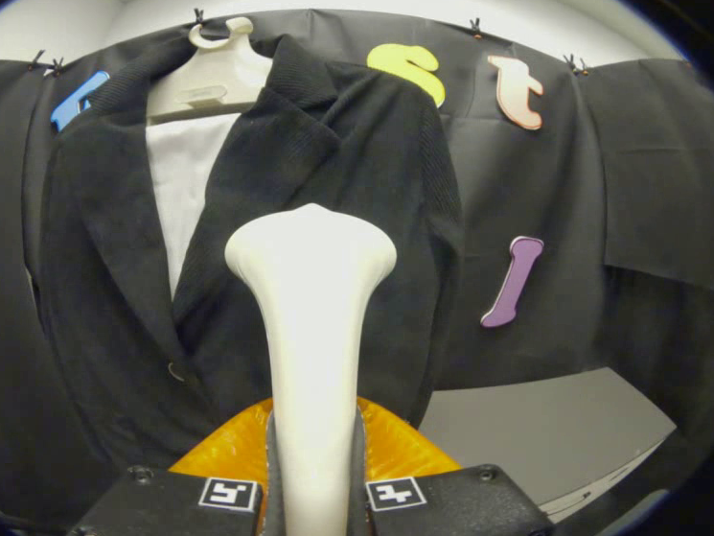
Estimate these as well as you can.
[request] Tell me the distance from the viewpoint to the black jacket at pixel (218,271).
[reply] Depth: 7.6 inches.
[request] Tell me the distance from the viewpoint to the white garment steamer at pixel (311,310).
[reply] Depth: 4.7 inches.
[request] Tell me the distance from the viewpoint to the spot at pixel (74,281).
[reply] Depth: 6.9 inches.
